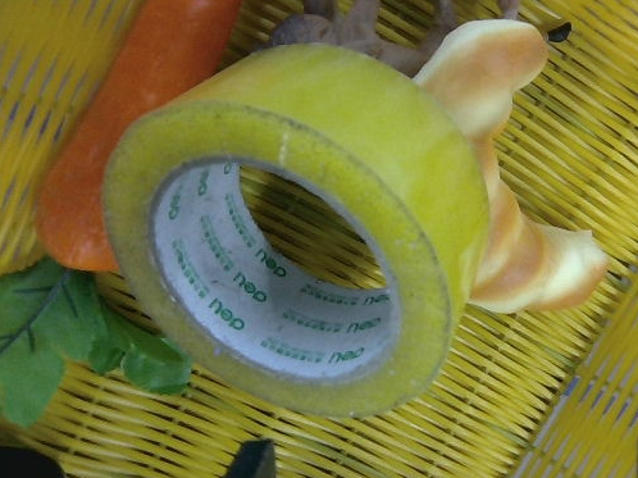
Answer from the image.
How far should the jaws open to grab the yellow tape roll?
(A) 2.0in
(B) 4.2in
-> B
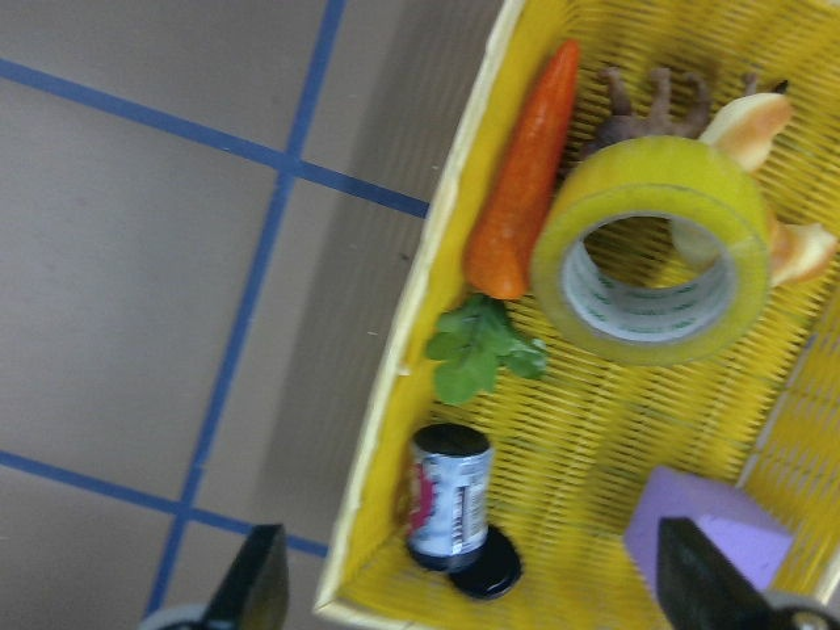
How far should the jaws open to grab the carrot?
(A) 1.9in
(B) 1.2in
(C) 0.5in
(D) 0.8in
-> B
